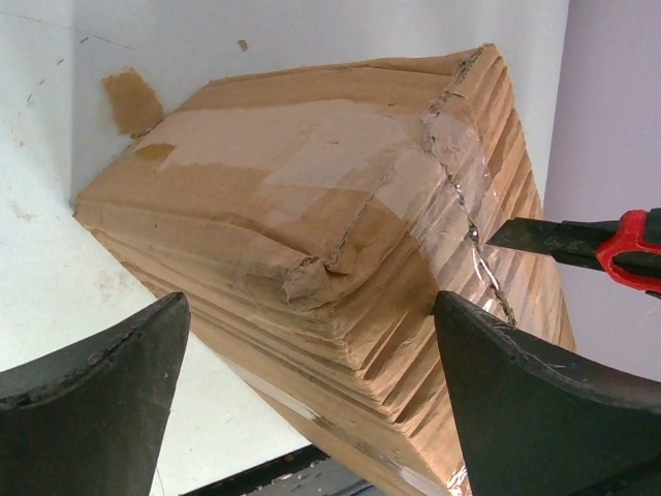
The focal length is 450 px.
(1) How far off is the surface at <500, 335> from whoever took this picture? Give it in inches. Tell me briefly.
Solution: 4 inches or so.
(2) is the camera less than 1 inch away from the surface at <36, 424>
Answer yes or no.
Solution: No.
(3) How far do you reckon the surface at <489, 322> is from the surface at <305, 458>? Give it in inches. Answer in a sentence.
Solution: I get 14 inches.
(4) quick q: the surface at <305, 458> farther from cam than the surface at <596, 73>? Answer yes or no.
Solution: No.
(5) Is the surface at <489, 322> or the surface at <531, 255> the nearer one? Tell me briefly.
Solution: Looks like the surface at <489, 322>.
(6) So how far away from us is the surface at <235, 432> in this picture? Give it in inches. Answer in a sentence.
Solution: I'd estimate 14 inches.
